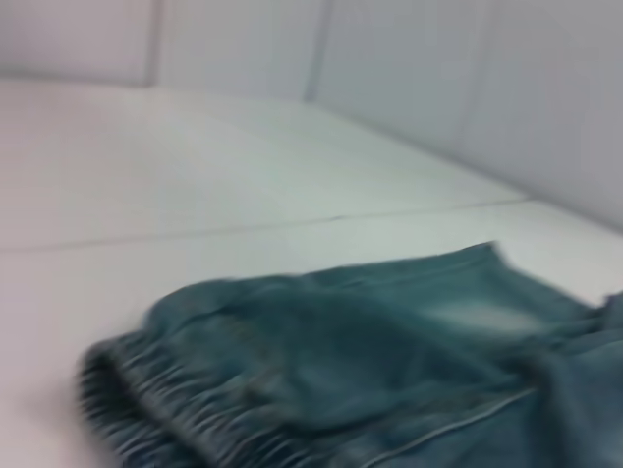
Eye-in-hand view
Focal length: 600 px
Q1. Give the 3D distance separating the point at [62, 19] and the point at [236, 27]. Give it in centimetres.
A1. 33.1 centimeters

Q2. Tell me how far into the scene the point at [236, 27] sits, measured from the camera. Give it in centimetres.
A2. 114.7 centimeters

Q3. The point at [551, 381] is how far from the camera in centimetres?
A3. 36.6 centimeters

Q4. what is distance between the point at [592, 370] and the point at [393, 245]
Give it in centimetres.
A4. 27.6 centimeters

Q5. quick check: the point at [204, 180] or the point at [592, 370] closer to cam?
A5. the point at [592, 370]

